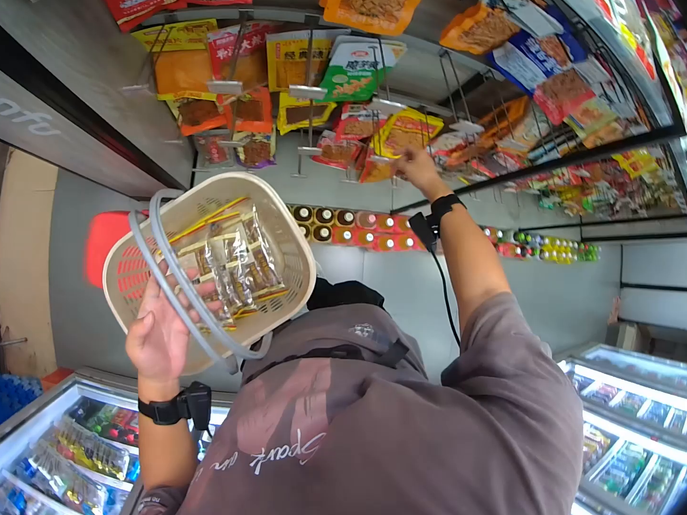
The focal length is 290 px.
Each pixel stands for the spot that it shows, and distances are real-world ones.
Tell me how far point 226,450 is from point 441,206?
0.477 metres

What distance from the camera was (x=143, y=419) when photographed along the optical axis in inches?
10.72

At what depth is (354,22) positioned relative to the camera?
1.352ft

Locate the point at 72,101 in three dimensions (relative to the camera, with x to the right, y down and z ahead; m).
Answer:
(-0.462, -0.273, 0.282)

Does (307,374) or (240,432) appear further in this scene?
(307,374)

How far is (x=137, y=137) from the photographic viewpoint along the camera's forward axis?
0.544 meters

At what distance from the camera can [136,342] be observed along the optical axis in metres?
0.247

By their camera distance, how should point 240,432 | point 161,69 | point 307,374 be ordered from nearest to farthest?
point 240,432 < point 307,374 < point 161,69

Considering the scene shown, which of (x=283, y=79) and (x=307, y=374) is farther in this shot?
(x=283, y=79)

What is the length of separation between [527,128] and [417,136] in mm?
406

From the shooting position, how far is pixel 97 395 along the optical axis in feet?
3.186

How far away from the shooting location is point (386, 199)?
1.309m

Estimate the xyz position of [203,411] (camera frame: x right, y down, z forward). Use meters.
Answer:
(-0.180, 0.208, 0.315)

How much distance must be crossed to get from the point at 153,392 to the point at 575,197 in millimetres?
2196

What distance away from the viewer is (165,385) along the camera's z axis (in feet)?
0.939

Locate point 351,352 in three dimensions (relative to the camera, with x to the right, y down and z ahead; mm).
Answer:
(14, 137, 404)

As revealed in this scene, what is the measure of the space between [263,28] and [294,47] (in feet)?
0.288

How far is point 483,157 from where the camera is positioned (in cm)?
112.2

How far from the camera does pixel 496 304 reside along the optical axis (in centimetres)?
32.5

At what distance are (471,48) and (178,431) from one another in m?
0.895

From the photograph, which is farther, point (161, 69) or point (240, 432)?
point (161, 69)

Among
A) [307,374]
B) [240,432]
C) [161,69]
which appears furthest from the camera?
[161,69]

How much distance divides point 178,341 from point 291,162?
101.3 cm
